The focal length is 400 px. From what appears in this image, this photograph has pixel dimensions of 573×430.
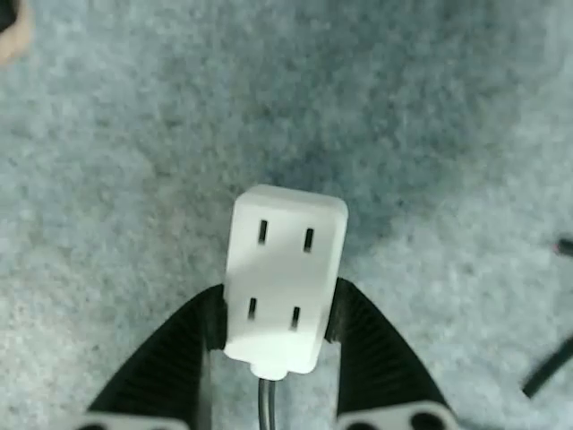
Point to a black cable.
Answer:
(548, 377)

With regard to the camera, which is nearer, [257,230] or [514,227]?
[257,230]

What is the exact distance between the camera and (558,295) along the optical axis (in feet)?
0.471

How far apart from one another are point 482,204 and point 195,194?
0.298 ft

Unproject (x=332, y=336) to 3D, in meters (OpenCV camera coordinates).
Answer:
(0.011, 0.034, 0.113)

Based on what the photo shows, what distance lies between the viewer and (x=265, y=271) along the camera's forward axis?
107 mm

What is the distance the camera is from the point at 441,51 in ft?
0.376

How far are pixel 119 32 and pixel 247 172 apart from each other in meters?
0.049

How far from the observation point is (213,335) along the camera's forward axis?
105 mm

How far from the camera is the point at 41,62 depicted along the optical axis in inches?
4.17

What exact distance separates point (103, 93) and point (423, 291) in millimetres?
117

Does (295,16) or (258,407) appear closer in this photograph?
(295,16)

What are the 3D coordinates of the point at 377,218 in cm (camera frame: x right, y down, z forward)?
(2.7, 0.1, 12.9)

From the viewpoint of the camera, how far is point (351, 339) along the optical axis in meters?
0.099

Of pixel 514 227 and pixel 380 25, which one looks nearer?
pixel 380 25

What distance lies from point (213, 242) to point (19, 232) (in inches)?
2.24

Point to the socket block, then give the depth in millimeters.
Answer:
(285, 255), 106 millimeters

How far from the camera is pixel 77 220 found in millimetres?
120

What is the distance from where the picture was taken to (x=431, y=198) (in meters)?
0.128
